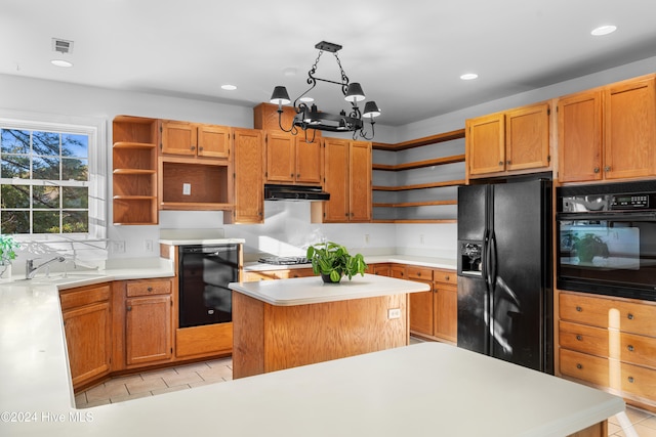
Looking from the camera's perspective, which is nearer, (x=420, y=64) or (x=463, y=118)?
(x=420, y=64)

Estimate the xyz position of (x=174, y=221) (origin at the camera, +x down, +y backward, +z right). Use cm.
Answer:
(3, -471, -159)

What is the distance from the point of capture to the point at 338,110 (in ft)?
17.4

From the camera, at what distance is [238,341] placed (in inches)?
126

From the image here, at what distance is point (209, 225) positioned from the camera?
16.0 ft

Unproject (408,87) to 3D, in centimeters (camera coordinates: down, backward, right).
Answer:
(-127, -441, 78)

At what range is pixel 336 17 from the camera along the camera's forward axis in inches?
113

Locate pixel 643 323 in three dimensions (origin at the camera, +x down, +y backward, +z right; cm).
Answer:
(73, -315, 219)

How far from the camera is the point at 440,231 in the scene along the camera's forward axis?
5.53 metres

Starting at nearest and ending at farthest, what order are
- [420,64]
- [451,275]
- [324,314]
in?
[324,314] → [420,64] → [451,275]

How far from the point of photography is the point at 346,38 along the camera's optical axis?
3199 millimetres

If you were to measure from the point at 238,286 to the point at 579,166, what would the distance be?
2767mm

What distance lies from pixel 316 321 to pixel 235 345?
2.44ft

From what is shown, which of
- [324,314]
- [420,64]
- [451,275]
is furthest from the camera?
[451,275]

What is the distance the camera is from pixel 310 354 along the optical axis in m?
2.90

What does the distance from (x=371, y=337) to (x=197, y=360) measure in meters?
2.07

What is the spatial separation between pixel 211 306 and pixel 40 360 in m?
2.95

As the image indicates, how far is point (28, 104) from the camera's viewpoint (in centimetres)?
410

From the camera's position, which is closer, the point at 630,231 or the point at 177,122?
the point at 630,231

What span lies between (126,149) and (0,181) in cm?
109

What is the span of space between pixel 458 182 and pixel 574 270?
180 cm

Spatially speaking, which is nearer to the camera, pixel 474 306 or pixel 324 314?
pixel 324 314

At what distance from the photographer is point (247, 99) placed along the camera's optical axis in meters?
4.83
